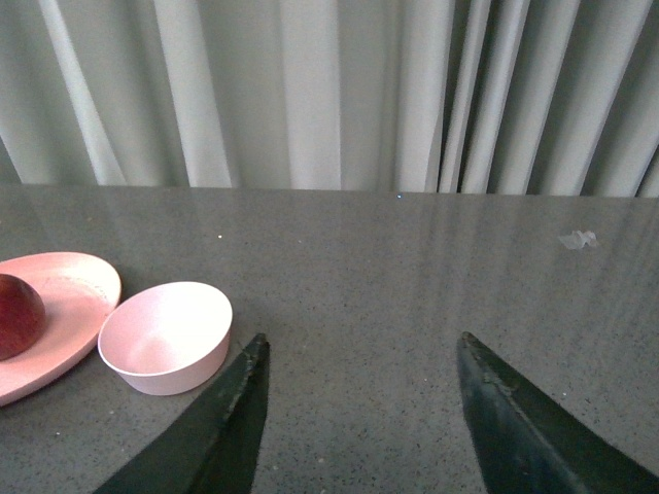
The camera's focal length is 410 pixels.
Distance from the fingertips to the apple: 425 mm.
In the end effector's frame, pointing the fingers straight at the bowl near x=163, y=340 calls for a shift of 177 mm left and 215 mm down.
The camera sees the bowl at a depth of 414 mm.
